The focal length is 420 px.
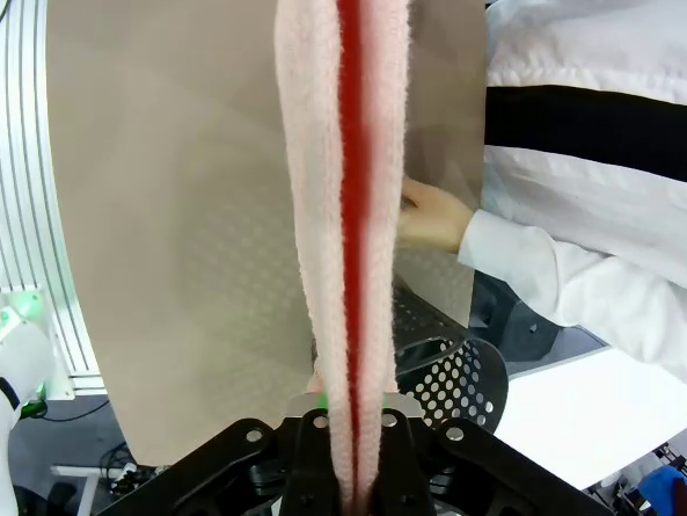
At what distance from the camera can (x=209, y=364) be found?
58.8 cm

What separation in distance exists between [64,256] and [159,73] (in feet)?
1.242

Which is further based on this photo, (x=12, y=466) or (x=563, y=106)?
(x=12, y=466)

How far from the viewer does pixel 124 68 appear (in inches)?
16.91

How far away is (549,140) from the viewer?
1.482 feet

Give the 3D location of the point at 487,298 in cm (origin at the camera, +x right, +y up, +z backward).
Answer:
(50.4, -14.1, -140.9)

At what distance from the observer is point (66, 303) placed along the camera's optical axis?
2.084ft

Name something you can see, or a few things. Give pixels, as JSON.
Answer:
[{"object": "towel", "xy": [346, 208]}]

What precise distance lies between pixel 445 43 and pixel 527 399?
0.702 m

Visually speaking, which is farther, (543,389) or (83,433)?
(83,433)

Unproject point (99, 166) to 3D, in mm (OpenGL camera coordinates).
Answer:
(-309, 117, -461)

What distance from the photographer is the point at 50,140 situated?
0.431 m

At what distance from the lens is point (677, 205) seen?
304 mm

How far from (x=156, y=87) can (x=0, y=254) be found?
0.455 metres

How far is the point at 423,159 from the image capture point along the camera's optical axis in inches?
22.11

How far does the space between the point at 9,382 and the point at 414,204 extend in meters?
0.667

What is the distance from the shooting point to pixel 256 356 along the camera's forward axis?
0.601 m

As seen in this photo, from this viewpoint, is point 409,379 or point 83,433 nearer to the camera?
point 409,379
